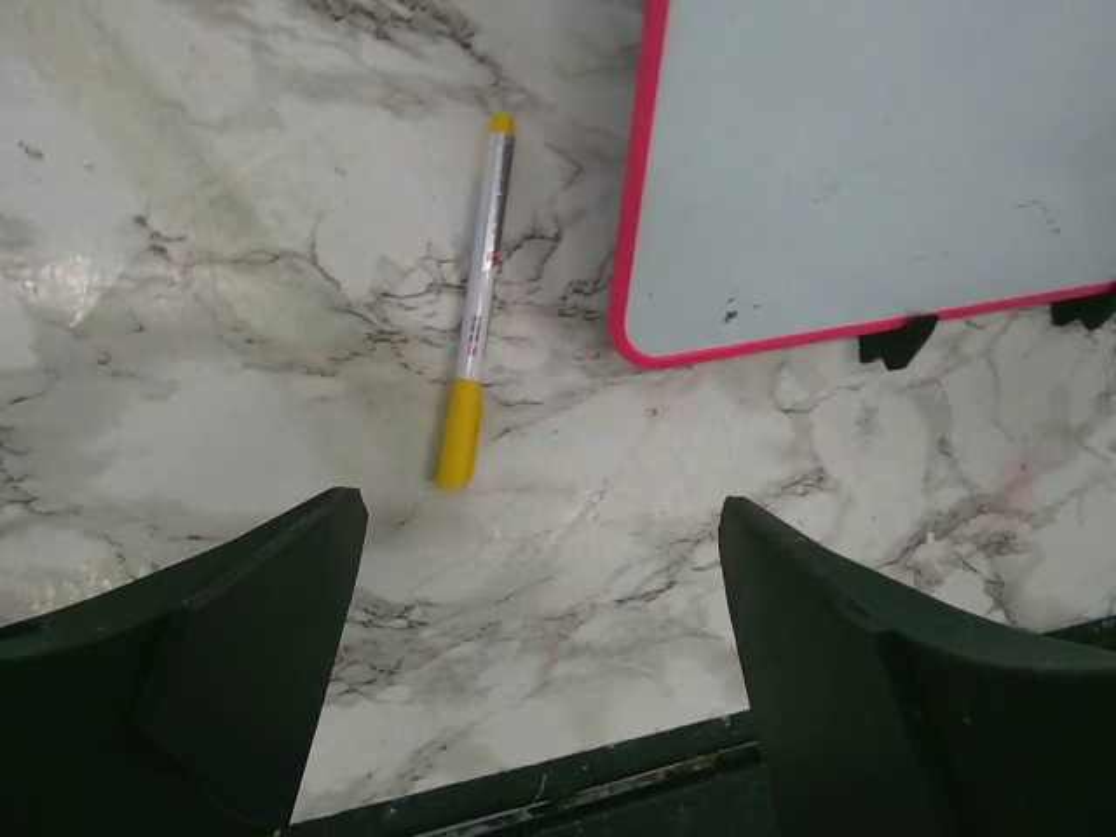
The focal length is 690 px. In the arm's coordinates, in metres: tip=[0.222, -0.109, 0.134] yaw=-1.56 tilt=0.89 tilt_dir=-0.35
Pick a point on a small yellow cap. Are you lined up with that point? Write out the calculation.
Small yellow cap: pixel (466, 405)
Where the gripper would land if lowered vertically: (419, 458)
Gap right in the image ≈ 0.016 m
Gap up in the image ≈ 0.020 m
Image right, in the arm's axes = (cos(yaw), sin(yaw)) = (cos(-1.56), sin(-1.56)) = (0.011, -1.000)
Image up, in the arm's axes = (-sin(yaw), cos(yaw)) = (1.000, 0.011)
Move = gap right × image right + gap up × image up = 0.016 × (0.011, -1.000) + 0.020 × (1.000, 0.011) = (0.020, -0.016) m
New position = tip + move = (0.222, -0.109) + (0.020, -0.016) = (0.242, -0.125) m
Length of the move = √(0.020² + (-0.016)²) = 0.026 m
Lined up (within 0.02 m)? 0.026 ≥ 0.02, so no
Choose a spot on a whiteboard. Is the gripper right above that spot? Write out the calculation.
Whiteboard: pixel (858, 166)
Where the gripper would land if lowered vertically: (419, 458)
Gap right in the image ≈ 0.150 m
Gap up in the image ≈ 0.107 m
Image right, in the arm's axes = (cos(yaw), sin(yaw)) = (cos(-1.56), sin(-1.56)) = (0.011, -1.000)
Image up, in the arm's axes = (-sin(yaw), cos(yaw)) = (1.000, 0.011)
Move = gap right × image right + gap up × image up = 0.150 × (0.011, -1.000) + 0.107 × (1.000, 0.011) = (0.109, -0.149) m
New position = tip + move = (0.222, -0.109) + (0.109, -0.149) = (0.331, -0.258) m
Length of the move = √(0.109² + (-0.149)²) = 0.185 m
Lined up (within 0.02 m)? 0.185 ≥ 0.02, so no
